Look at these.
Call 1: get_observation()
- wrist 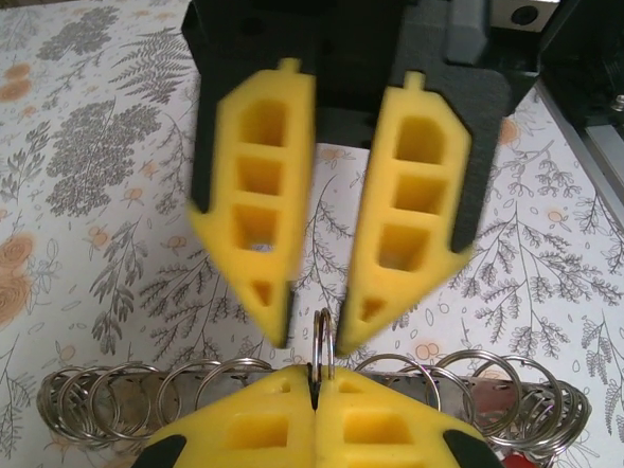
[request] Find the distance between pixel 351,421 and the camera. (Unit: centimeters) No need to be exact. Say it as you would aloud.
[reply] Seven centimetres.
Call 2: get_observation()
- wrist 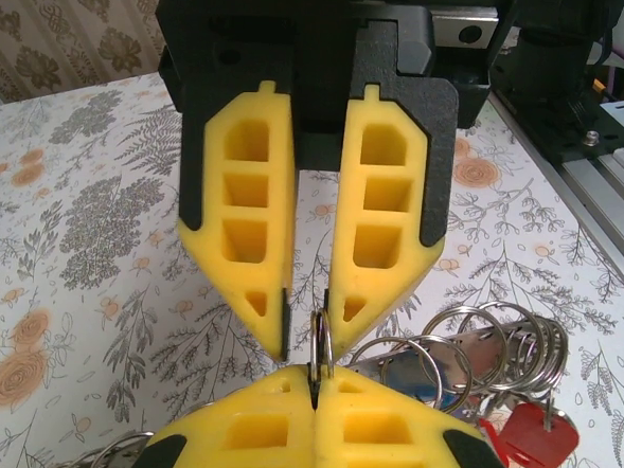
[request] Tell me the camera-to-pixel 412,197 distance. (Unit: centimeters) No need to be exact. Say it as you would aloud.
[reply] Ten centimetres.
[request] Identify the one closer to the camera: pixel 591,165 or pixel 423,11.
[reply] Pixel 423,11.
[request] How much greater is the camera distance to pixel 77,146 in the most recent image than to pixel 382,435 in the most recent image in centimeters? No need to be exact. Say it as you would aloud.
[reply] Forty-four centimetres.
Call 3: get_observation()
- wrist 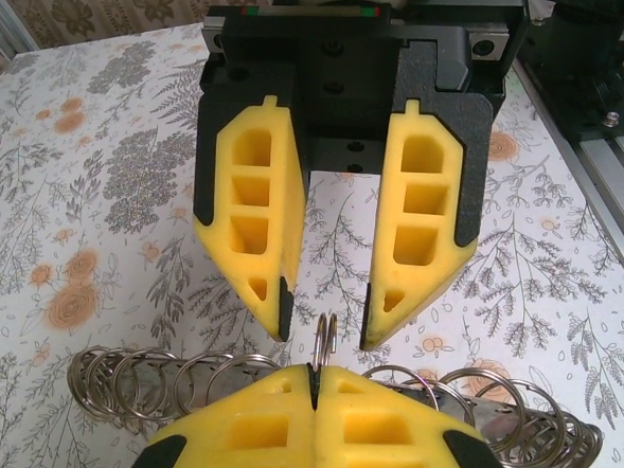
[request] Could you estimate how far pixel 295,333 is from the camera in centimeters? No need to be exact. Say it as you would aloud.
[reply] Thirty centimetres.
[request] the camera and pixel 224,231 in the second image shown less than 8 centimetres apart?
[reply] No.
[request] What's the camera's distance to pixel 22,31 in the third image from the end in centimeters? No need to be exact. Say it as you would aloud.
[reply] Fifty-three centimetres.
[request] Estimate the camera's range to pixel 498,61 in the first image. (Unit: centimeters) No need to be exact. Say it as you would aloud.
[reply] Twelve centimetres.
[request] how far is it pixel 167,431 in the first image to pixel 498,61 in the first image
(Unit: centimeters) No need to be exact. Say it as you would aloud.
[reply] Twelve centimetres.
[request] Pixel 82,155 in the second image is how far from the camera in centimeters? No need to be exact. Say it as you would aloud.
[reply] Forty-nine centimetres.
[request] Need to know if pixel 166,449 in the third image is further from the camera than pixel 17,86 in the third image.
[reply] No.
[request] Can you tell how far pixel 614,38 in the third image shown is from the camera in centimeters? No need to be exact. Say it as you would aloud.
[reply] Thirty-seven centimetres.
